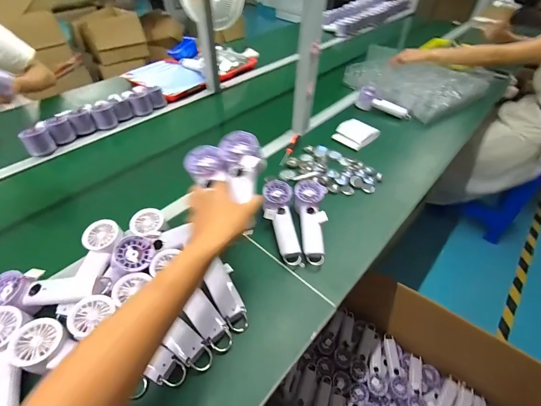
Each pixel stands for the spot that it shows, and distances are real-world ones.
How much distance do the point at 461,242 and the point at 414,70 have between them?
0.937 metres

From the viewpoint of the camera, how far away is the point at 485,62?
1.004 meters

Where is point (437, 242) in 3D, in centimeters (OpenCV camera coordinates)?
(93.3, 22.3, 154.4)

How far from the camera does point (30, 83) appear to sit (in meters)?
1.043

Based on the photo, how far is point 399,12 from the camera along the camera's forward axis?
6.145ft

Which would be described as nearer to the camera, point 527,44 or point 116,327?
point 116,327

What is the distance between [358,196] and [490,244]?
1140 mm

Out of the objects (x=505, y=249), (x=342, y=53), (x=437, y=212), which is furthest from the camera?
(x=342, y=53)

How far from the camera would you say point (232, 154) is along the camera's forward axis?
1.603 feet

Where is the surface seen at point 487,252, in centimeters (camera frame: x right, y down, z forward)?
(107.5, 24.4, 136.9)

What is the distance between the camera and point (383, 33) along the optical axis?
202.2 centimetres

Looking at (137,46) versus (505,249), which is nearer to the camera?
(505,249)

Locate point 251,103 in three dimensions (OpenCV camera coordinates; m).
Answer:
(-0.079, -0.399, 1.117)

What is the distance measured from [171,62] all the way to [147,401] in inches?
47.92

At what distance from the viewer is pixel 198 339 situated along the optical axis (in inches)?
17.24

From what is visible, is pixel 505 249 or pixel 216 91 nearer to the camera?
pixel 216 91

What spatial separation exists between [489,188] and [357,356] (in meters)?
0.997

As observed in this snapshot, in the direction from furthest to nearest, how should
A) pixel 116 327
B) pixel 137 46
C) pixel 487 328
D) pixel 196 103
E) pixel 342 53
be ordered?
pixel 137 46, pixel 342 53, pixel 487 328, pixel 196 103, pixel 116 327

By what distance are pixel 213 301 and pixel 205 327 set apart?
45 mm

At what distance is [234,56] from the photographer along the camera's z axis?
119.2 centimetres

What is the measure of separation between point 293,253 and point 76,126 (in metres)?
0.759

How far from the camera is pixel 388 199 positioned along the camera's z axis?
0.673 meters

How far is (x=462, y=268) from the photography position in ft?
4.578
